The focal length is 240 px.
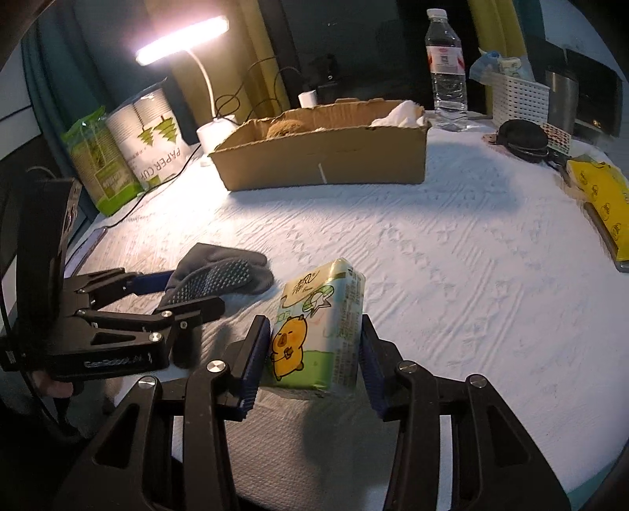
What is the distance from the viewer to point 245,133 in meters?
0.341

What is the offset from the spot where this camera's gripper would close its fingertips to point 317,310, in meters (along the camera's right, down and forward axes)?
(0.002, -0.014, -0.028)

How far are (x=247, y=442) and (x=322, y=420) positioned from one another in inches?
1.86

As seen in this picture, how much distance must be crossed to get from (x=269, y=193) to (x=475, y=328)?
0.261 metres

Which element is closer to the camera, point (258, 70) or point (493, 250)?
point (493, 250)

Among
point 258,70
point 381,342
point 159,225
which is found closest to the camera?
point 381,342

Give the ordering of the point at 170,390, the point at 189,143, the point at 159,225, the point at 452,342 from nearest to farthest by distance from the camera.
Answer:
the point at 170,390
the point at 452,342
the point at 159,225
the point at 189,143

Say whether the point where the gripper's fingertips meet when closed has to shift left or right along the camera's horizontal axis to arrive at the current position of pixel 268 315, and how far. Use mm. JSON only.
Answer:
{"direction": "left", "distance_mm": 32}

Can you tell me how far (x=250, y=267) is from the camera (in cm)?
18.6

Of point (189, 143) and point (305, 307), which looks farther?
point (189, 143)

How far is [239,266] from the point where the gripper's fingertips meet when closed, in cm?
8.3

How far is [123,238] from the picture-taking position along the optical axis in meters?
0.328

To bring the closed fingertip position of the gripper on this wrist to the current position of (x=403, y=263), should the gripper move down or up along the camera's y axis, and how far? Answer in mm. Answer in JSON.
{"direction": "up", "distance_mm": 32}

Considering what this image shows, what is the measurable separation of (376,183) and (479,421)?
0.802ft

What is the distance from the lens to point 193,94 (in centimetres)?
50.1

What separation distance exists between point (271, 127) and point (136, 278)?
0.282m

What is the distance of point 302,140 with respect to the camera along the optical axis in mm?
225

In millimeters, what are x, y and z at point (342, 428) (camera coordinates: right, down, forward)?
(17, 91, 105)

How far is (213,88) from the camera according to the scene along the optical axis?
0.488 meters

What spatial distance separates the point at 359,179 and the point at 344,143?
4.8 centimetres

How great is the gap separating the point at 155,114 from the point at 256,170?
341 millimetres

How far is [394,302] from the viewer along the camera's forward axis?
0.495ft

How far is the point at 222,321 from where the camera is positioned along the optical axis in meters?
0.172

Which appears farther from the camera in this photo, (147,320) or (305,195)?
(305,195)

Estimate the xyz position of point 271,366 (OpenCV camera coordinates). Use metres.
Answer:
(-0.017, 0.048, 0.098)

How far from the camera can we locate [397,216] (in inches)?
8.14

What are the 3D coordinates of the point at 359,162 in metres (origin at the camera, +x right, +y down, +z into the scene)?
(0.049, -0.097, 0.234)
